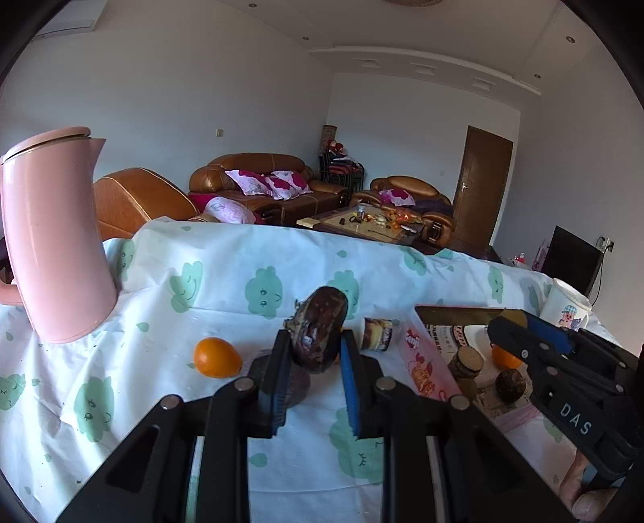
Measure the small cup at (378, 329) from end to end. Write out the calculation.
Real size ≈ 3.2 cm
Edge pixels: (375, 350), (381, 318)
Size in pixels = √((381 − 375)² + (350 − 318)²) = 33 px
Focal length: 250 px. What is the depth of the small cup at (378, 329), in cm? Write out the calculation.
Depth = focal length × real size ÷ size in pixels = 250 × 3.2 ÷ 33 = 24.2 cm
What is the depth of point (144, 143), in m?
1.599
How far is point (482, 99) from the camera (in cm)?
271.4
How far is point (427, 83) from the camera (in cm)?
304.7
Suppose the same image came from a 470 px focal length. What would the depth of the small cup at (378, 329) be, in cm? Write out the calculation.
Depth = focal length × real size ÷ size in pixels = 470 × 3.2 ÷ 33 = 45.6 cm
